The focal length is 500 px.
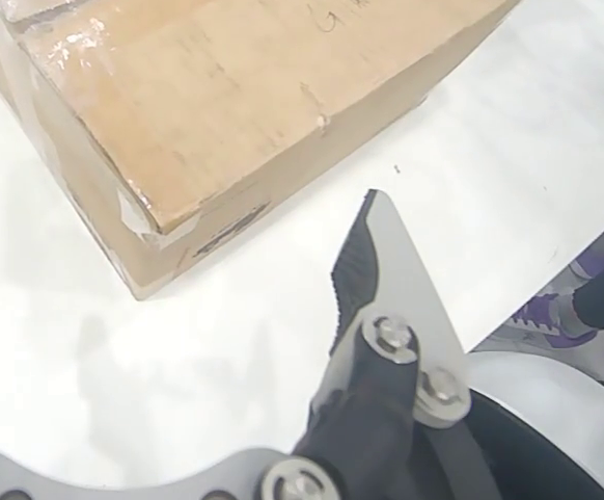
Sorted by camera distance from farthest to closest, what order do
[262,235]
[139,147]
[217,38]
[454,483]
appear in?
[262,235], [217,38], [139,147], [454,483]

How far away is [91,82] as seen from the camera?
0.20 metres

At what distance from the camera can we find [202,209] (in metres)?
0.21

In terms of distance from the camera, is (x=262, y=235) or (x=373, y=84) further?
(x=262, y=235)

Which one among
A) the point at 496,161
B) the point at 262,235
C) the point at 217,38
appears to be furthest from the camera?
the point at 496,161

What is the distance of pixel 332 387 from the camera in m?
0.09

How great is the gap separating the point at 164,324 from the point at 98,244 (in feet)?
0.24

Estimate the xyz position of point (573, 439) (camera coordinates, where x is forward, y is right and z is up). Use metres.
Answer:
(0.754, 0.319, -0.225)

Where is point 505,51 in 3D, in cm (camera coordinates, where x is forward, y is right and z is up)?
(52.9, 19.3, 19.0)

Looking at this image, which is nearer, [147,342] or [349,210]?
[147,342]

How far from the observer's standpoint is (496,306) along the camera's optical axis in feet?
1.41

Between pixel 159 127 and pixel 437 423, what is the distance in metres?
0.16

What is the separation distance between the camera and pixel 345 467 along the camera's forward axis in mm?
75

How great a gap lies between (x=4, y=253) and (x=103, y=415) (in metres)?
0.13

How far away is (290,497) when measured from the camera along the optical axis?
0.07m

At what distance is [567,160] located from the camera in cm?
50.4

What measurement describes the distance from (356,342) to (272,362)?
276 mm

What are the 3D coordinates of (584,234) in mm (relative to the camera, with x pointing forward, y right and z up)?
(481, 220, 15)

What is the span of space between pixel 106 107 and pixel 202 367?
20.4cm

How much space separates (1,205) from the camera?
1.061ft

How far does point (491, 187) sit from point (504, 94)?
10.2cm

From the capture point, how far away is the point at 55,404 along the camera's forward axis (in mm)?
307

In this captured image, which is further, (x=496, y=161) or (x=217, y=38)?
(x=496, y=161)
